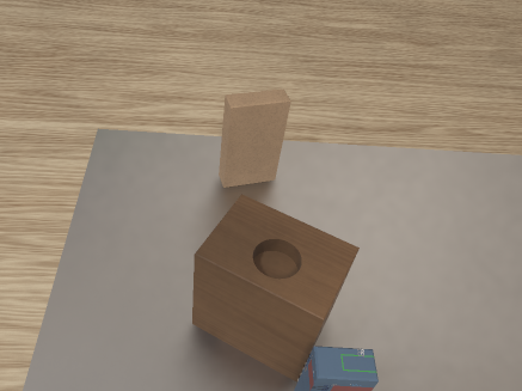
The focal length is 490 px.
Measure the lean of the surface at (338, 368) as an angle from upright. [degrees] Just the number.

90

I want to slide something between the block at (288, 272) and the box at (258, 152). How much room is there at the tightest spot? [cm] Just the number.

6.3

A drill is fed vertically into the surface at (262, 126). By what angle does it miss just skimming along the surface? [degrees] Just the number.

0

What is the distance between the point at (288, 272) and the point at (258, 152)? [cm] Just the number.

11.0

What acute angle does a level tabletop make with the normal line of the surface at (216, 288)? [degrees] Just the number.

0

